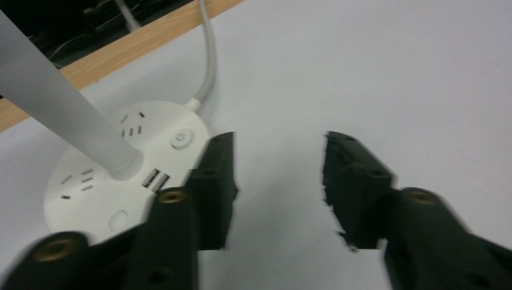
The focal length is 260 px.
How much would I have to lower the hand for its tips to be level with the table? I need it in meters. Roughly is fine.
about 0.07 m
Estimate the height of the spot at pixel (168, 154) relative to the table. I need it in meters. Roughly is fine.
about 0.03 m
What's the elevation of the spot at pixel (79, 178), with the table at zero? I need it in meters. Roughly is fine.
about 0.03 m
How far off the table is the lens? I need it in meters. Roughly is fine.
about 0.16 m
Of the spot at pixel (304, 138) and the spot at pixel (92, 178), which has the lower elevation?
the spot at pixel (304, 138)
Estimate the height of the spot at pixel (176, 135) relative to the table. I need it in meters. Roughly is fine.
about 0.03 m
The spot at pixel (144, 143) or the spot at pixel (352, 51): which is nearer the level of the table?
the spot at pixel (352, 51)
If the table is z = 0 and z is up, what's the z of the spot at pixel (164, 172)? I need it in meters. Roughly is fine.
about 0.03 m
